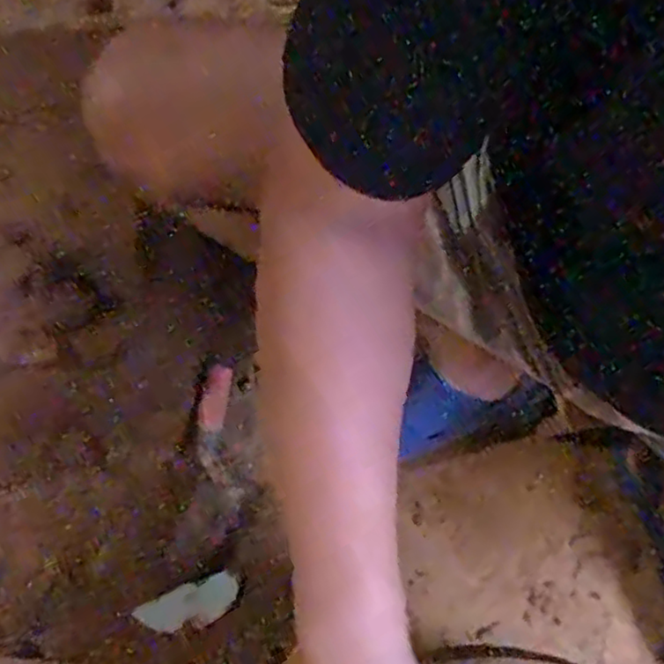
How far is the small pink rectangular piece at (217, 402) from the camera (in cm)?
72.7
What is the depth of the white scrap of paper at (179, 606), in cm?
70.7
